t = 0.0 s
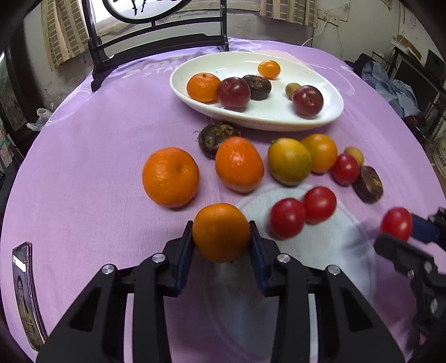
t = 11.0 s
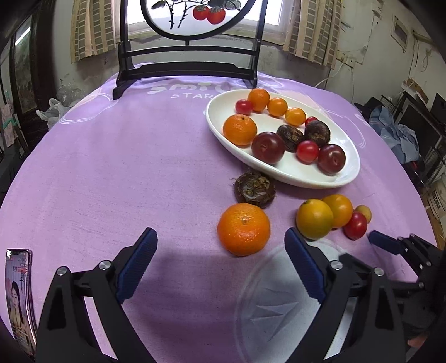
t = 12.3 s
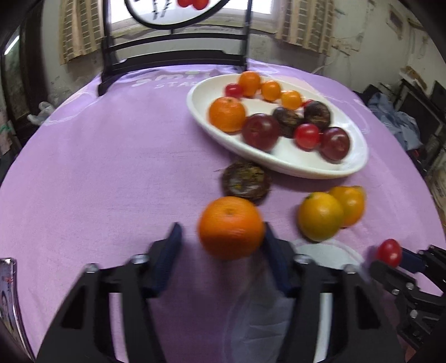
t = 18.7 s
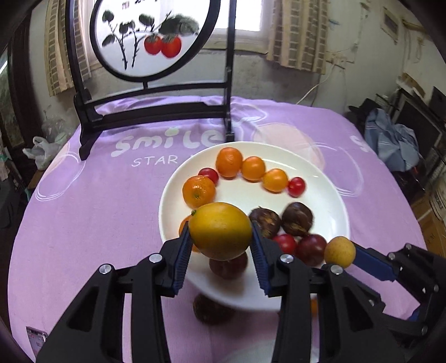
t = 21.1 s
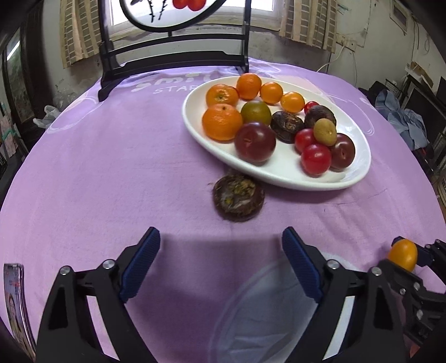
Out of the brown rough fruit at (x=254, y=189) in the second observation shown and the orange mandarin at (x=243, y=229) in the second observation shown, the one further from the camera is the brown rough fruit.
